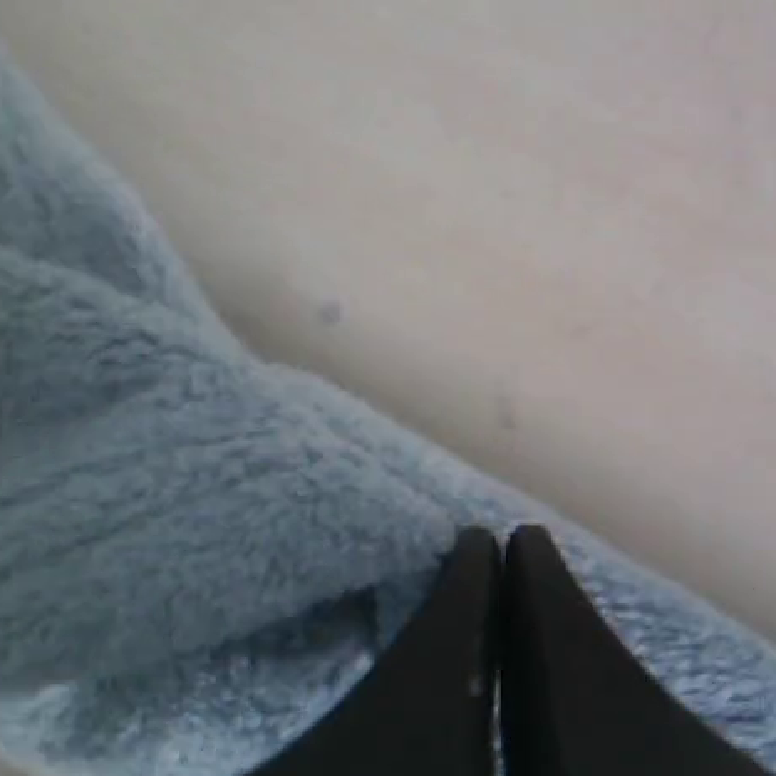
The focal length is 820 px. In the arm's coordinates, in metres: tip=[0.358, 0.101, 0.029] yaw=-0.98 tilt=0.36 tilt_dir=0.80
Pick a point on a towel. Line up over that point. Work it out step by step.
Towel: at (212, 535)
Going straight down, the gripper lands at: (516, 535)
Offset right in the picture ≈ -0.047 m
Offset up in the picture ≈ 0.005 m
Picture right, in the arm's axes = (cos(yaw), sin(yaw)) = (cos(-0.98), sin(-0.98)) = (0.557, -0.830)
Picture up, in the arm's axes = (-sin(yaw), cos(yaw)) = (0.830, 0.557)
Move = offset right · picture right + offset up · picture up = -0.047 · (0.557, -0.830) + 0.005 · (0.830, 0.557) = (-0.022, 0.042) m
Goal = tip + move = (0.358, 0.101) + (-0.022, 0.042) = (0.336, 0.143) m
Distance to move = √((-0.022)² + 0.042²) = 0.047 m
Lined up before moving (within 0.02 m)? 0.047 ≥ 0.02, so no
